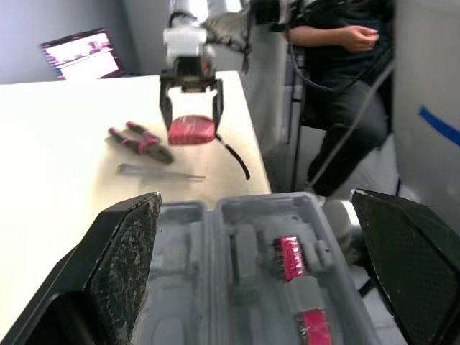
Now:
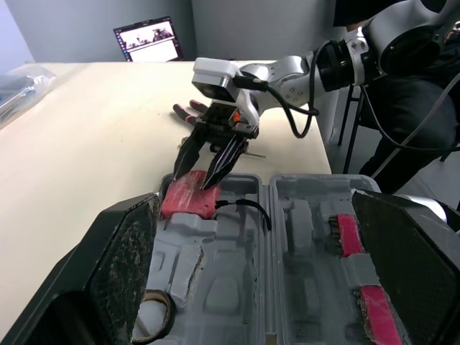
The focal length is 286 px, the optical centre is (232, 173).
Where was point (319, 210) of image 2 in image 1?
[263, 234]
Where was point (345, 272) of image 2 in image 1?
[288, 296]
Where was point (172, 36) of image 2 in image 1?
[110, 48]
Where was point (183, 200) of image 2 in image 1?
hidden
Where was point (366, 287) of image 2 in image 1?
[307, 311]
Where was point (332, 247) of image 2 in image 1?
[276, 272]
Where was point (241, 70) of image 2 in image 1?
moved
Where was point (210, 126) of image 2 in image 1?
moved
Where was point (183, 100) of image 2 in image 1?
[119, 122]
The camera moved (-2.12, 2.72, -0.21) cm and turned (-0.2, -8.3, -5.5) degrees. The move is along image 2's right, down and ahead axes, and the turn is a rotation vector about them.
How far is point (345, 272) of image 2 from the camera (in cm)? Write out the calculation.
Match in image 1: (288, 296)
Lens distortion: small
Corrected for the turn = (288, 296) rotated by (0.2, 8.3, 5.5) degrees = (320, 306)
Disparity in y = 306 - 272 = 34 px
Pixels from centre = 306 - 173 = 133 px
Depth = (focal length * move down - pixels from centre * move ahead) / disparity = (286 * 2.72 - 133 * (-0.21)) / 34 = (777.92 - (-27.93)) / 34 = 805.85 / 34 = 23.7 cm
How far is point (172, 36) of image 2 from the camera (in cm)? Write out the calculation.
Match in image 1: (110, 48)
Lens distortion: small
Corrected for the turn = (110, 48) rotated by (0.2, 8.3, 5.5) degrees = (168, 44)
Disparity in y = 44 - 36 = 8 px, too small to triangulate
Estimated depth: about 105.4 cm
